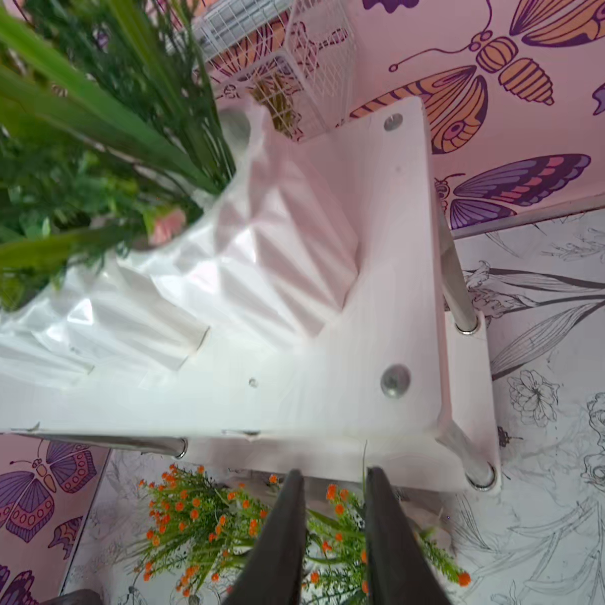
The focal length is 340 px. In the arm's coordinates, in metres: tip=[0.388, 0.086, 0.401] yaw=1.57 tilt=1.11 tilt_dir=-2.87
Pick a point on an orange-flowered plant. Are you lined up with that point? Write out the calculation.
Orange-flowered plant: pixel (198, 549)
Where the gripper would land if lowered vertically: (497, 526)
Gap right in the picture ~ -0.291 m
Gap up in the picture ~ -0.022 m
Picture right, in the arm's axes = (cos(yaw), sin(yaw)) = (cos(1.57), sin(1.57)) = (0.001, 1.000)
Picture up, in the arm's axes = (-sin(yaw), cos(yaw)) = (-1.000, 0.001)
Move = gap right * picture right + gap up * picture up = -0.291 * (0.001, 1.000) + (-0.022) * (-1.000, 0.001) = (0.022, -0.291) m
Target = tip + move = (0.388, 0.086) + (0.022, -0.291) = (0.410, -0.205) m
Length of the move = sqrt(0.022**2 + (-0.291)**2) = 0.292 m
Lined up (within 0.02 m)? 0.292 >= 0.02, so no
